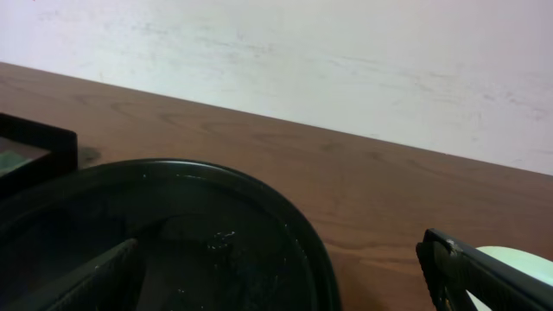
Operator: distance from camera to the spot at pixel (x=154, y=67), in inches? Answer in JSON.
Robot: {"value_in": 24.4}
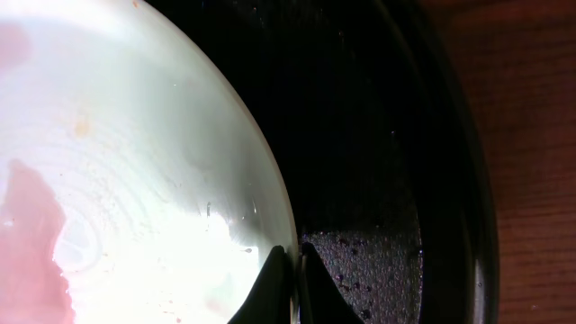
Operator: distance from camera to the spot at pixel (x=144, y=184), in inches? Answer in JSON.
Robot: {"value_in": 4.1}
